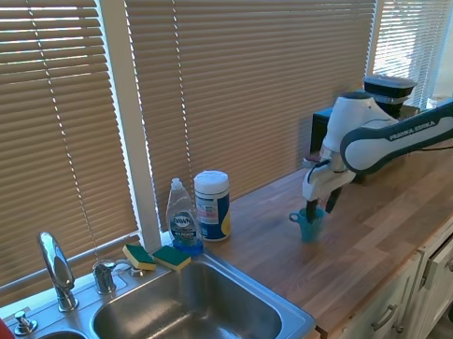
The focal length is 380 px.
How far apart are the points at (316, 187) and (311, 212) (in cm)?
10.5
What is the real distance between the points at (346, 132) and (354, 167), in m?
0.114
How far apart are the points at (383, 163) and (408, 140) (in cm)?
6.6
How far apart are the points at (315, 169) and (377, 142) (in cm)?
18.5
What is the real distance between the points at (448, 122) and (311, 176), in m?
0.315
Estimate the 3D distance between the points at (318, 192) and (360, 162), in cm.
18.3
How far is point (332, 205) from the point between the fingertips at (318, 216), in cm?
4.8
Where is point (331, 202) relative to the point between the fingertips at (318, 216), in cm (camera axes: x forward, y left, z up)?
0.3, -3.5, 3.9
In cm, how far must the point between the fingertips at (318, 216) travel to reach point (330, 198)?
5.9
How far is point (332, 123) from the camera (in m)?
0.869
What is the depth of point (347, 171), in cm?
99.4
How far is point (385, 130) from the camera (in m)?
0.735
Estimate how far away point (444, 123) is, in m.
0.675
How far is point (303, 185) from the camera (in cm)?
92.8
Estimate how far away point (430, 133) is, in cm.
69.2
